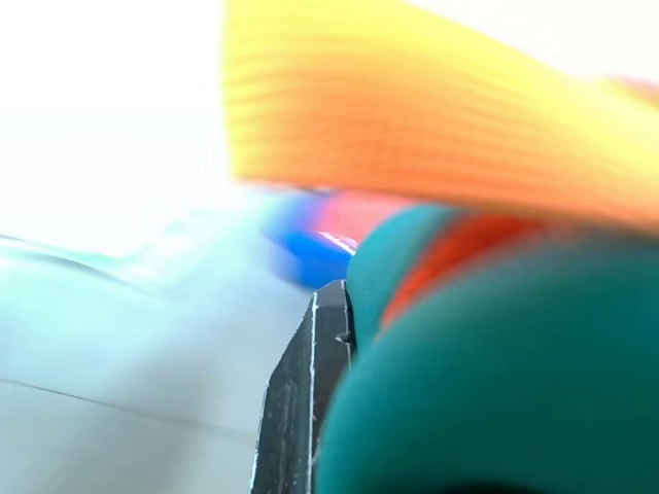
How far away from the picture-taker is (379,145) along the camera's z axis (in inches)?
2.55

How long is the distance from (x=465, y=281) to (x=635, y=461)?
26mm

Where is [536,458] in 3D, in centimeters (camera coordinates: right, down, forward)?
(2.3, 2.3, 4.4)

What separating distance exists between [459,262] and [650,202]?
2.5 centimetres

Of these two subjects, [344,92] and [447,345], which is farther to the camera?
[344,92]

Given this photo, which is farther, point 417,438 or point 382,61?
point 382,61

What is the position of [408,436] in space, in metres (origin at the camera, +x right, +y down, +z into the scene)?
(0.010, 0.022, 0.048)

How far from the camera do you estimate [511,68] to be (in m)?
0.061

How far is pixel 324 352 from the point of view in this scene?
0.064 meters

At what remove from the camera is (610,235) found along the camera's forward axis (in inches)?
1.96

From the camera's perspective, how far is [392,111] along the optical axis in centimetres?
6.5

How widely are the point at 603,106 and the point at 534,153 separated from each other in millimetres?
14

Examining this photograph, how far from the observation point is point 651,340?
1.72 inches

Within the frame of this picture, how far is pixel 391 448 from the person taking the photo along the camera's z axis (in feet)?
0.157

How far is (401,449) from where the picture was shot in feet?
0.156

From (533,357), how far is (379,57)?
0.190ft

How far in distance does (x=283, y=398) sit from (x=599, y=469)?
4.2 cm

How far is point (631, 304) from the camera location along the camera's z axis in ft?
0.149

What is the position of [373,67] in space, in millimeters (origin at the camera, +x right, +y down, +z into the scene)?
(9, -33, 75)
